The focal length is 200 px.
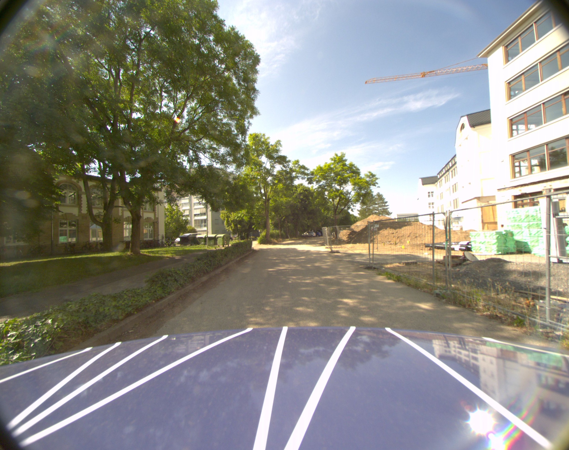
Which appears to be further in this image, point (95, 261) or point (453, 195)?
point (453, 195)

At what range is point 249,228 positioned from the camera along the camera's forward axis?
135ft

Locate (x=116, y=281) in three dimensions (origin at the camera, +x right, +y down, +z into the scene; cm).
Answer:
(-578, 185, 684)

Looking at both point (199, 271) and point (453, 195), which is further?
point (453, 195)

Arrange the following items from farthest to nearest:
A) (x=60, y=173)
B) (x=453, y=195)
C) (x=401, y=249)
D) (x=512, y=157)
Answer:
(x=453, y=195) > (x=512, y=157) > (x=401, y=249) > (x=60, y=173)

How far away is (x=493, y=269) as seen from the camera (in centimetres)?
629

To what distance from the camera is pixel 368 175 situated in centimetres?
2451

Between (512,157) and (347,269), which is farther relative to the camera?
(512,157)

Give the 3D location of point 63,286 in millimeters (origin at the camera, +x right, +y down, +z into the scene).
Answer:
(-6995, 1862, 6304)

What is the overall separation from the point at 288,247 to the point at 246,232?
70.5 ft

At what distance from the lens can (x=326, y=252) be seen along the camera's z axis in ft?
52.7

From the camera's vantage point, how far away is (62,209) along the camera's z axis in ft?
60.4

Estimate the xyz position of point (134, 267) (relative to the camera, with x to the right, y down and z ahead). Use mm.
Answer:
(-7095, 1916, 9409)

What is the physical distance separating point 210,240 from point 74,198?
15.6 m

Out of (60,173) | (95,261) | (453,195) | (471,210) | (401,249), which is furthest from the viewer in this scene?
(453,195)

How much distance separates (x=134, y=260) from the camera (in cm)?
1117

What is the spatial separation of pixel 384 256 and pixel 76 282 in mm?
15207

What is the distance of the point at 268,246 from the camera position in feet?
78.2

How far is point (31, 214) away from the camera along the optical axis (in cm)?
1051

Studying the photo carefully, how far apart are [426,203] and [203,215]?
7470cm

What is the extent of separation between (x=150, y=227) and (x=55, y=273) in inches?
765

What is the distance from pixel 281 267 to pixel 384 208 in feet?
259

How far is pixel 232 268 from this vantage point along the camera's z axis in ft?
31.3
